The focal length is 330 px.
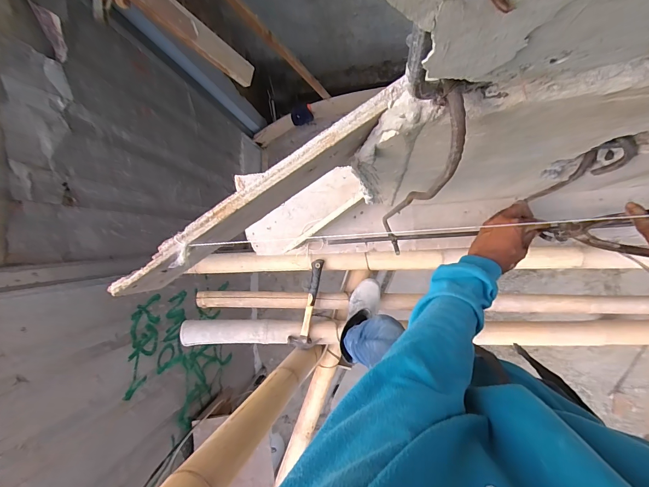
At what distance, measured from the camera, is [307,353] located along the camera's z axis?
1200 mm

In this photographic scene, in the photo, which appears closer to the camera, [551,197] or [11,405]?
[551,197]

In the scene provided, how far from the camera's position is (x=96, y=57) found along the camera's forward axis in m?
1.281

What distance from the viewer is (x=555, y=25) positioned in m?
0.132

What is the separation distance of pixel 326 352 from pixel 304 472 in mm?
1108

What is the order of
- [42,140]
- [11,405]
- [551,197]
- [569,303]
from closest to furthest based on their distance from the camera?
[551,197] < [11,405] < [42,140] < [569,303]

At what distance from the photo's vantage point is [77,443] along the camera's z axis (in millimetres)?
1053

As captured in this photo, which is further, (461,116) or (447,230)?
(447,230)

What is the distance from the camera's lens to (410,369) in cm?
32.3

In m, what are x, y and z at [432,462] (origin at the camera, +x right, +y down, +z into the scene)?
(0.074, 0.151, 0.230)

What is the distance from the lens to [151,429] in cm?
144.4

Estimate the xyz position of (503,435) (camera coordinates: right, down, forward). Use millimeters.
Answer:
(166, 178, 308)

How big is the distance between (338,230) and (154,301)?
4.170 feet

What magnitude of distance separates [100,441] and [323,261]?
100.4cm

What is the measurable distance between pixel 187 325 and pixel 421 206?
1.028 m

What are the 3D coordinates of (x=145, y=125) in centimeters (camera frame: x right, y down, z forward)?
(-84.7, -55.7, 157.1)

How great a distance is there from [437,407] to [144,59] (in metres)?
1.881

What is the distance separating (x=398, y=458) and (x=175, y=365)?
1708 millimetres

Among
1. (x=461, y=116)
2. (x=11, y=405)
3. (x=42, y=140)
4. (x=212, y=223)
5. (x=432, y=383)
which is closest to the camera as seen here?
(x=461, y=116)

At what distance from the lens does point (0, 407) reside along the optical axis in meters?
0.887

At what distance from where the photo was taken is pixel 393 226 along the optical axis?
24.19 inches

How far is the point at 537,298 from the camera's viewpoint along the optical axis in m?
1.243

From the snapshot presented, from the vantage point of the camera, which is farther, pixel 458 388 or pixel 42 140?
pixel 42 140
